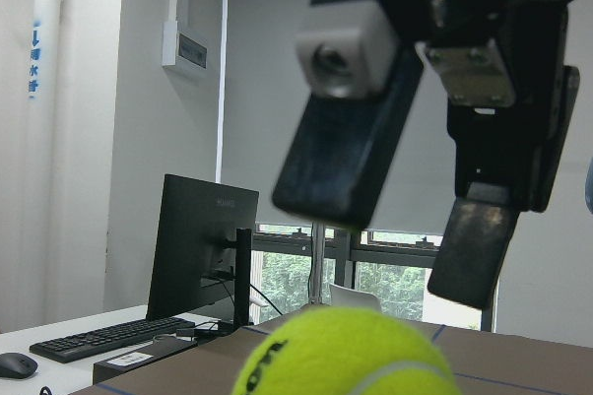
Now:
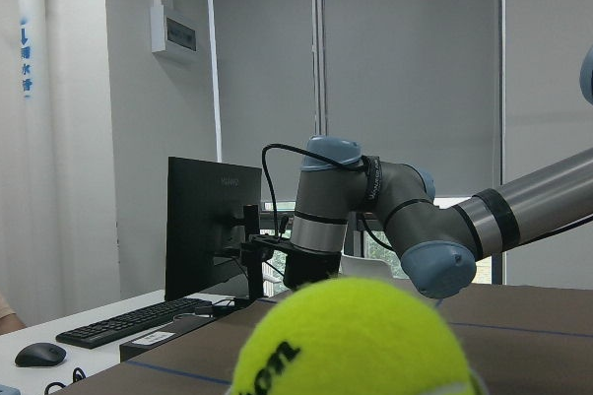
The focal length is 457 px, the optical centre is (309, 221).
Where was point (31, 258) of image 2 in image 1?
[16, 260]
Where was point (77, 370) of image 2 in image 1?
[44, 389]
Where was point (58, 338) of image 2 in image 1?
[32, 348]
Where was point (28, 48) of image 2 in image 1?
[38, 50]
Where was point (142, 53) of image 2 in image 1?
[151, 66]
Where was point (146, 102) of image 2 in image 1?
[150, 115]
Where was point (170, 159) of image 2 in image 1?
[167, 176]
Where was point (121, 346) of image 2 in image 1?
[95, 365]
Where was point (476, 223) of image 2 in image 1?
moved
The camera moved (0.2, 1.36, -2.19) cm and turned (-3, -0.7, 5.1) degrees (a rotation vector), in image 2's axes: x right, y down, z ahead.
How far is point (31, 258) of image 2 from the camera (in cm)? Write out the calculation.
Same point in image 1: (16, 260)
Lens distortion: small
Corrected for the turn = (16, 260) rotated by (3, 0.7, -5.1) degrees = (29, 261)
Disparity in y = 261 - 258 = 3 px, too small to triangulate
Depth ≈ 234.4 cm
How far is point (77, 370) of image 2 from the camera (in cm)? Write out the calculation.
Same point in image 1: (44, 389)
Lens distortion: small
Corrected for the turn = (44, 389) rotated by (3, 0.7, -5.1) degrees = (71, 383)
Disparity in y = 383 - 370 = 13 px
Pixels from centre = 383 - 221 = 162 px
Depth = (focal length * move down - pixels from centre * move ahead) / disparity = (457 * 1.36 - 162 * (-2.19)) / 13 = (621.52 - (-354.78)) / 13 = 976.3 / 13 = 75.1 cm
